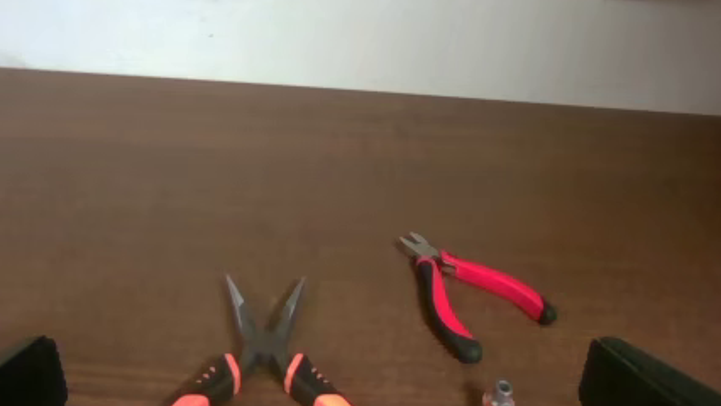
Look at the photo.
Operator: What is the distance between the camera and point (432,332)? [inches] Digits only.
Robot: 13.4
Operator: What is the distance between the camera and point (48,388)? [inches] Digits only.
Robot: 3.5
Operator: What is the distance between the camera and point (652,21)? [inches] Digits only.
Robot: 24.3
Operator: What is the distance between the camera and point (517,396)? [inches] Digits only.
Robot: 12.3
